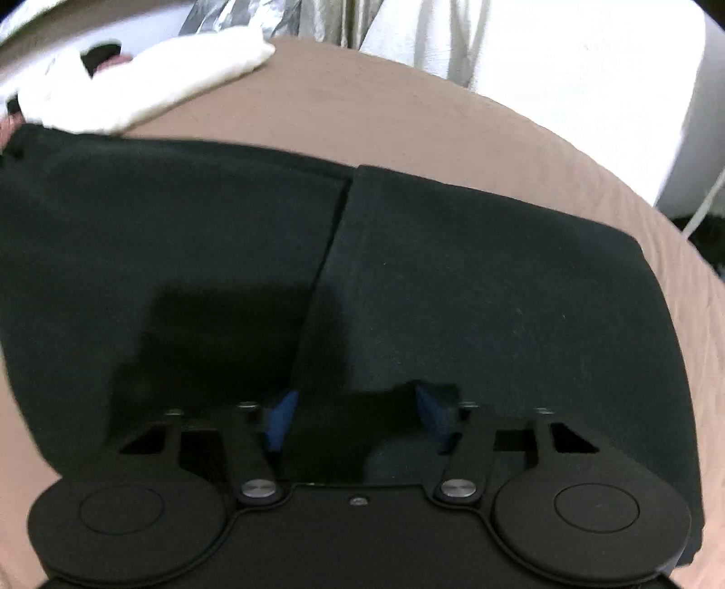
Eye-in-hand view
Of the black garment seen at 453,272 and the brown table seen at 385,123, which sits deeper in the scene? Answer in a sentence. Between the black garment seen at 453,272 and the brown table seen at 385,123, the one lying at greater depth is the brown table.
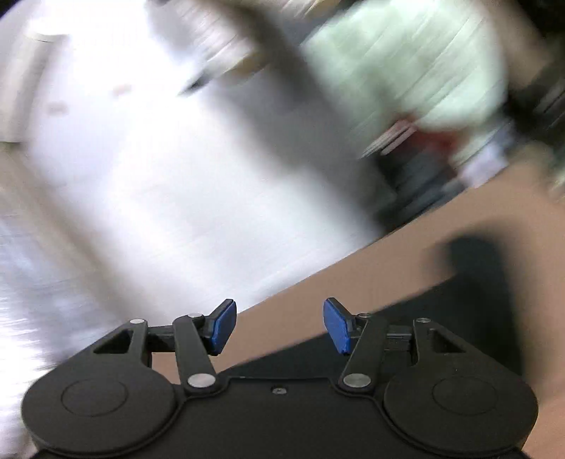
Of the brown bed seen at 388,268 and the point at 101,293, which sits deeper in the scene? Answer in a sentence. Between the brown bed seen at 388,268 and the point at 101,293, the one lying at greater depth is the point at 101,293.
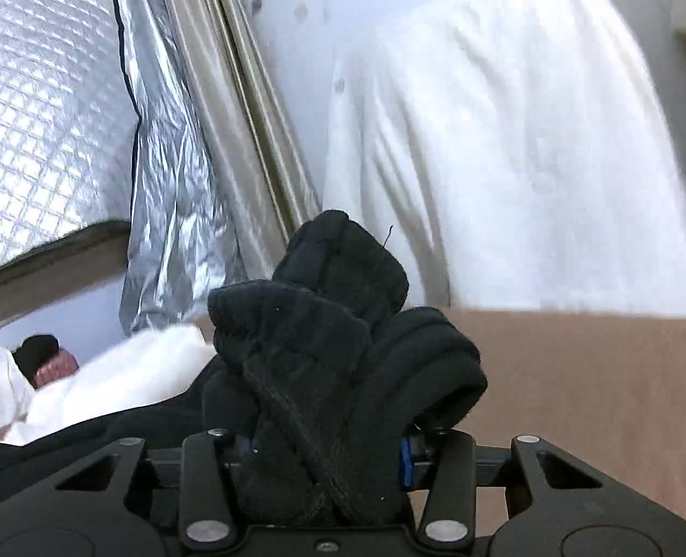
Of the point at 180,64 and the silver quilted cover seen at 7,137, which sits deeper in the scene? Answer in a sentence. Between the point at 180,64 and the silver quilted cover seen at 7,137, the one lying at greater depth is the point at 180,64.
